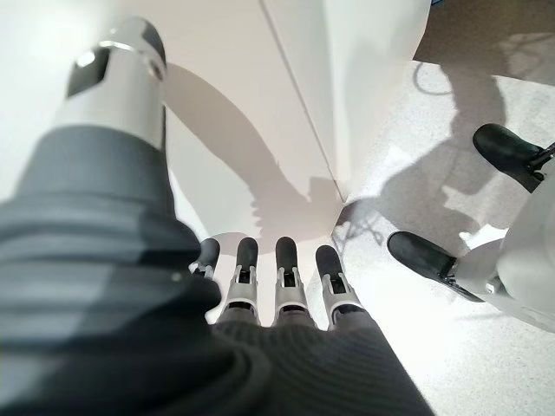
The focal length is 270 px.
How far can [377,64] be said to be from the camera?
0.374 meters

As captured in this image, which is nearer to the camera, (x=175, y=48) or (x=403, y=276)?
(x=175, y=48)

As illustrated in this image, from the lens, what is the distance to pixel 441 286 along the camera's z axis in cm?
55.1

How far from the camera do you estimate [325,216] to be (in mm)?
462

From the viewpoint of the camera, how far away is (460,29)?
63.4cm

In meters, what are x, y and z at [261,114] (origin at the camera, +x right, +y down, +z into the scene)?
(0.001, -0.053, 0.185)

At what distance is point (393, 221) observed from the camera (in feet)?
1.954

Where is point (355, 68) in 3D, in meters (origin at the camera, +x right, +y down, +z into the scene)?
(0.107, -0.138, 0.304)

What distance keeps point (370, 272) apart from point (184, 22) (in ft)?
1.978

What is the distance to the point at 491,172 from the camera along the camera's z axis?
0.560 meters

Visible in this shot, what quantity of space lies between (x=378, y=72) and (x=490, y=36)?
0.441 meters

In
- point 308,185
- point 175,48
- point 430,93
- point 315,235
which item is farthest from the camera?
point 430,93

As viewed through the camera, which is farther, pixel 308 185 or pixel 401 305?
pixel 401 305

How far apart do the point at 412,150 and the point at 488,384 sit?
0.461 meters

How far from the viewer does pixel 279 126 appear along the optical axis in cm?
21.2

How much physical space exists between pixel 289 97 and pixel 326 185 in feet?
0.691

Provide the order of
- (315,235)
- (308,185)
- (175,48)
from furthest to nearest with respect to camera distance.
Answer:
1. (315,235)
2. (308,185)
3. (175,48)

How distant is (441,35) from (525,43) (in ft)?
0.529

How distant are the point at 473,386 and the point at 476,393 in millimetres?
11

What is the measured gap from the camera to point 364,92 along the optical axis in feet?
1.223

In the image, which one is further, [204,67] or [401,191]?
[401,191]

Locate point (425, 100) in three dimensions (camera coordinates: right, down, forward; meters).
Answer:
(0.376, -0.207, 0.626)

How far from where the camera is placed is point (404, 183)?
0.604 metres
